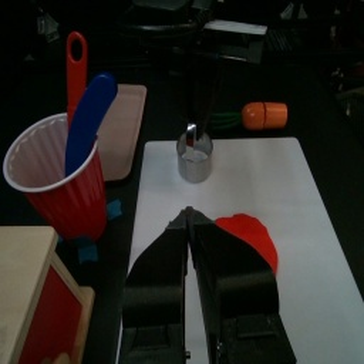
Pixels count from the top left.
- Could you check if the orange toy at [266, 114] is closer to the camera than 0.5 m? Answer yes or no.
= Yes.
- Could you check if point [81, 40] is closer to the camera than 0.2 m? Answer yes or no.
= No.
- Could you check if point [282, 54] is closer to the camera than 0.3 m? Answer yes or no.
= No.
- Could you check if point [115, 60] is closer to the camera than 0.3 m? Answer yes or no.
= No.
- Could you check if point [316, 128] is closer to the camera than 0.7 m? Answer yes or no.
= Yes.
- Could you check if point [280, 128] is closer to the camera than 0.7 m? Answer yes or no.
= Yes.
